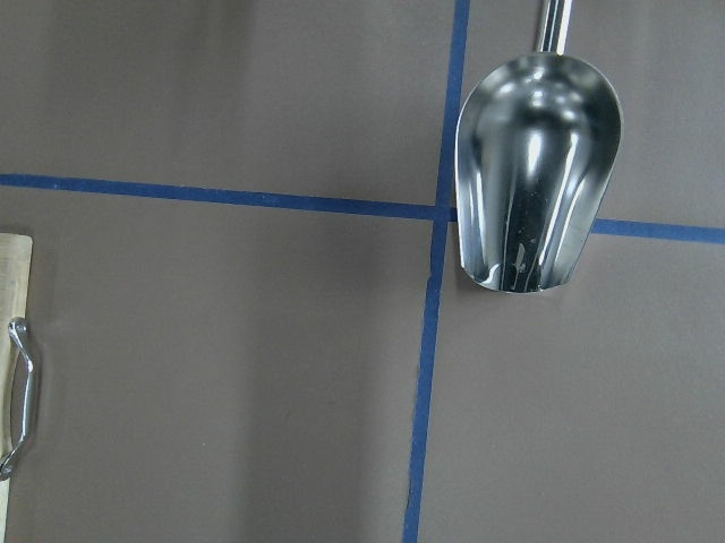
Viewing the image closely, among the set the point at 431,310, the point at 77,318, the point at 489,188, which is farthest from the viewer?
the point at 77,318

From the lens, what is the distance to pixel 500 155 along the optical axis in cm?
33.0

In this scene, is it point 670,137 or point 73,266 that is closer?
point 670,137

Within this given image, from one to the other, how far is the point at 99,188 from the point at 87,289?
0.249 feet

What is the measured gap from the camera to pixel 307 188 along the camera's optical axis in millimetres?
374

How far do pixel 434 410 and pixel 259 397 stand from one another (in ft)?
0.41

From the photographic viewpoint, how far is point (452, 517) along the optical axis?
356mm

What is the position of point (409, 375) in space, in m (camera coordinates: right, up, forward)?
(0.031, -0.073, 0.362)

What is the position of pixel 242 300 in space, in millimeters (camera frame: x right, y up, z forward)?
(-87, -22, 377)

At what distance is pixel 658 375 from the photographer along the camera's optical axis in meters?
0.34

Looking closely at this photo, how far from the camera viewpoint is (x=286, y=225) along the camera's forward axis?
375 mm

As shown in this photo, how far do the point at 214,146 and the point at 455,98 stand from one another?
176mm

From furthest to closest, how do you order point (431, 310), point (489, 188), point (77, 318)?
point (77, 318)
point (431, 310)
point (489, 188)

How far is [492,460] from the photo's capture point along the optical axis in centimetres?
35.4

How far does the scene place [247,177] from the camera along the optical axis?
1.243 feet

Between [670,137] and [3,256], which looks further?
[3,256]

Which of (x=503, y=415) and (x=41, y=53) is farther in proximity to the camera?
(x=41, y=53)

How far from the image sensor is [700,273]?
34.2 cm

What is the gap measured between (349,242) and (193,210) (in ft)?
0.39

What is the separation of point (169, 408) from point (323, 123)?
0.23m

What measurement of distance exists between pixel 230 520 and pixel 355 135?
0.29 m

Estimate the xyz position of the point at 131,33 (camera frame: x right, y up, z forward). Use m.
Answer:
(-0.174, 0.178, 0.392)

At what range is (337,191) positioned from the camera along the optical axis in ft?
1.22
